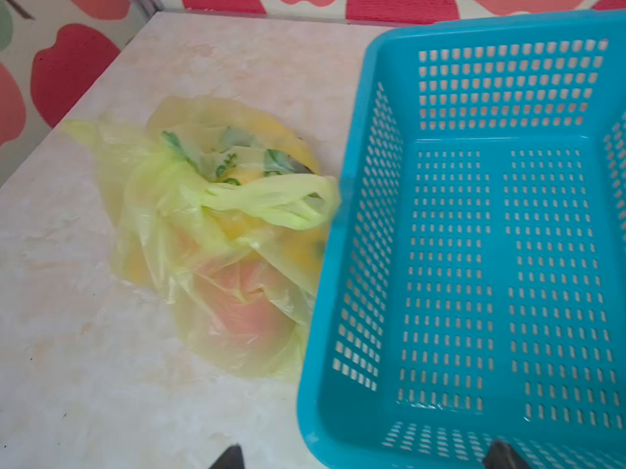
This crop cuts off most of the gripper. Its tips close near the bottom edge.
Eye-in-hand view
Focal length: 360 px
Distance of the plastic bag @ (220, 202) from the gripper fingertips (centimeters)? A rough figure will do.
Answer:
19 cm
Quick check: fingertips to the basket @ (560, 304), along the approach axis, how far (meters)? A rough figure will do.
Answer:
0.20 m
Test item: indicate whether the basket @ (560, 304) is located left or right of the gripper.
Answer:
right
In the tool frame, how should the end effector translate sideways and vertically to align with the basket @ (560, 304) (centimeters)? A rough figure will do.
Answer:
17 cm to the right and 8 cm down
